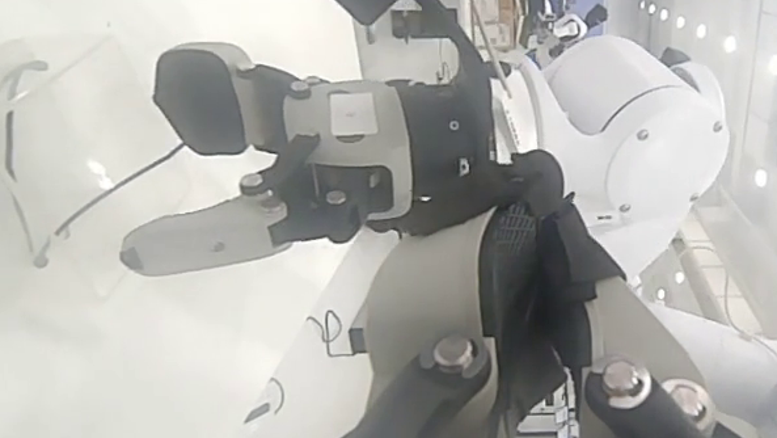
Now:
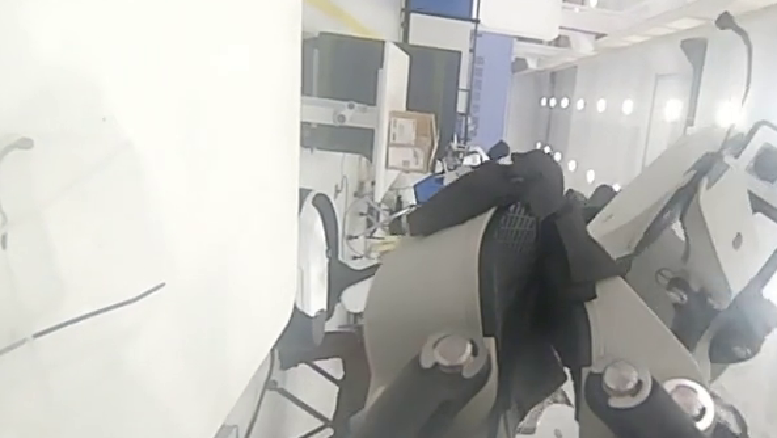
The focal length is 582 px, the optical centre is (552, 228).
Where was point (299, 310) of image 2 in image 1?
hidden
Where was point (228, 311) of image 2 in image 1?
hidden
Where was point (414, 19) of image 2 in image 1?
out of view
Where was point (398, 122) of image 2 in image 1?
out of view
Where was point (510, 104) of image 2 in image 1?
out of view
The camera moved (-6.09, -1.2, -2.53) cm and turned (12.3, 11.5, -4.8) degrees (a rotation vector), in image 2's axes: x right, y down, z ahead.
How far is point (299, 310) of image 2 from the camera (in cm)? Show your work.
Same point in image 1: hidden, so can't triangulate
Depth ≈ 227.3 cm
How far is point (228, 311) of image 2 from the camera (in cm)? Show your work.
Same point in image 1: hidden, so can't triangulate
Depth ≈ 54.8 cm
